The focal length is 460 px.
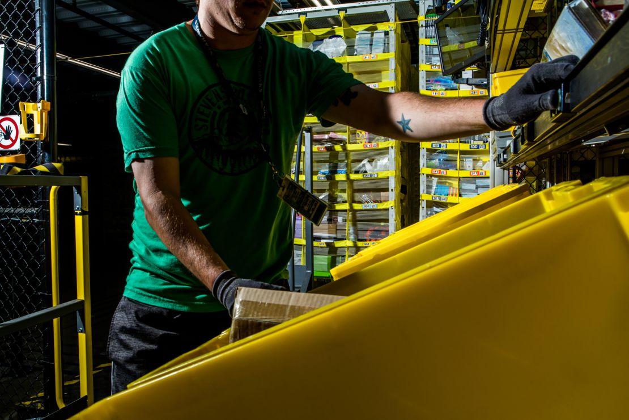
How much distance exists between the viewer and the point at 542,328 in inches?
23.2

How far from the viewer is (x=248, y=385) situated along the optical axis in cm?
66

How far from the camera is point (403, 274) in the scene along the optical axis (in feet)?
2.12

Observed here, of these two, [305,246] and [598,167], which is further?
[305,246]

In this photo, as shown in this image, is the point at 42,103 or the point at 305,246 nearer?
the point at 42,103

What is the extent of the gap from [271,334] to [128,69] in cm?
95

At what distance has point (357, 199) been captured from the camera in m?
5.59

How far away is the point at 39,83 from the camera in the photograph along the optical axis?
3012mm

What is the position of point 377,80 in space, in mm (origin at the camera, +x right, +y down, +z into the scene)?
(740, -1524, 5473)

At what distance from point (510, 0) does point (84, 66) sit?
10352 millimetres

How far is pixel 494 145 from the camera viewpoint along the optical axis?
3148 mm

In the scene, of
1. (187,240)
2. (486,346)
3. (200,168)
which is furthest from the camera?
(200,168)

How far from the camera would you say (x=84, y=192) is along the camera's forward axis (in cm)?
254

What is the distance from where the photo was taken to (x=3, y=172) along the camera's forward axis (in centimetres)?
243

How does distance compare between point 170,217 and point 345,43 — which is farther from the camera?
point 345,43

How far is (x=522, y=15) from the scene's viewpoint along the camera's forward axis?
2166 mm

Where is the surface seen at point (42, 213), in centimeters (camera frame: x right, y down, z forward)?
(-170, 2, 289)

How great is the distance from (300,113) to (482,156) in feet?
13.2

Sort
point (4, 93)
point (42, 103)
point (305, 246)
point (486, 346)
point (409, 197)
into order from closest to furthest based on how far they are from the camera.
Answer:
point (486, 346)
point (42, 103)
point (4, 93)
point (305, 246)
point (409, 197)

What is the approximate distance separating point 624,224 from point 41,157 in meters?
3.22

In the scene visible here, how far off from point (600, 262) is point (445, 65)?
325cm

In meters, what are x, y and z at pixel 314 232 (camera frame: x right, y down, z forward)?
(0.00, 0.28, 5.75)

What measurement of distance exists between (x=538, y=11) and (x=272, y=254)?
1.85 m
